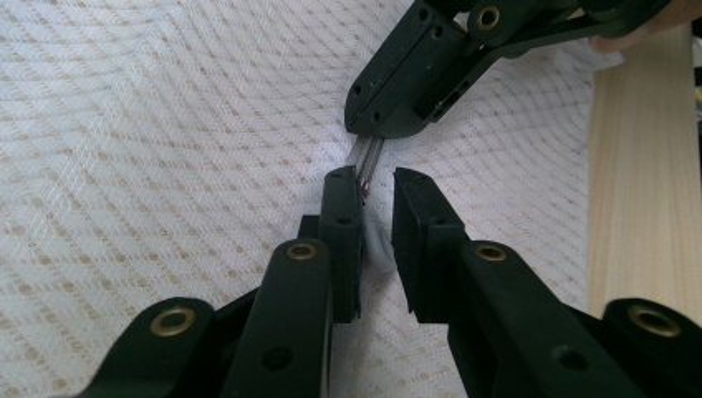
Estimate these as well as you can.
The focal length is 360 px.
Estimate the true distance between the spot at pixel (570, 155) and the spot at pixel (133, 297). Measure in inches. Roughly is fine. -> roughly 6 inches
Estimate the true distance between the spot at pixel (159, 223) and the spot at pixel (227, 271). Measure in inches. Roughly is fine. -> roughly 1 inch
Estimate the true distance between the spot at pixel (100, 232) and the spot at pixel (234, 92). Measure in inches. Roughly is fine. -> roughly 2 inches
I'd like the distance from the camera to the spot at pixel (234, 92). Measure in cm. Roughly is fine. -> 12 centimetres.
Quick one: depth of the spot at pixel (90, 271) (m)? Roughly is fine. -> Around 0.09 metres.
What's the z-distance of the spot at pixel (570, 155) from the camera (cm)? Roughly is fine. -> Looks like 14 centimetres.
